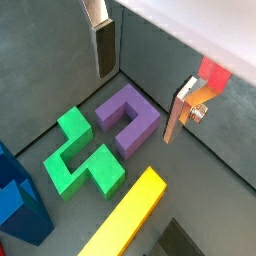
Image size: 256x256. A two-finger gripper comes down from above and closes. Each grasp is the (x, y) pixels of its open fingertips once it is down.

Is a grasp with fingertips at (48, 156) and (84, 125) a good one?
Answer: No

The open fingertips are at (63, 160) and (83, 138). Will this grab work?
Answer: No

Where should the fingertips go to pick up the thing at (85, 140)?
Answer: [[56, 125], [76, 158]]

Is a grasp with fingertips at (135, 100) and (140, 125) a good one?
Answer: No

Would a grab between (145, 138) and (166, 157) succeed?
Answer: No

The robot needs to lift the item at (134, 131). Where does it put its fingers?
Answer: [[113, 93], [125, 126]]

